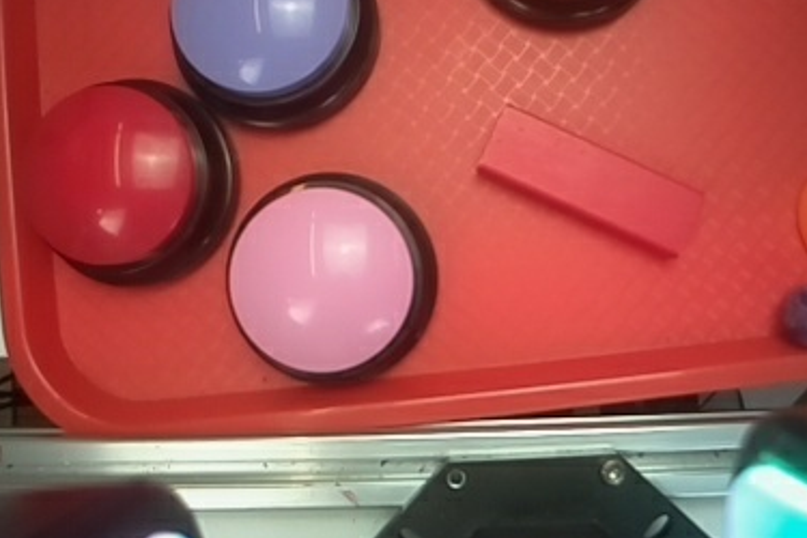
Suppose the photo is turned upside down. Does the red button at (115,177) end up nearer the bottom than the blue button at (267,16)?

no

In a top-bottom mirrored copy of this photo, which side shows the red tray at (773,24), left or right?

right

Does dragging the blue button at (267,16) leftward take it away from the middle of the image?

yes

If I'm facing the camera, should I look to my left or right of the pink button at (326,276) to find the red block at (595,181)?

left

Seen from behind a backlit sign showing this photo, does the red button at (115,177) appear to the left or right of the red block at (595,181)?

right

If we want the red button at (115,177) and the pink button at (326,276) less likely to touch, which way should the red button at (115,177) be nudged sideways in the picture, left or right?

left

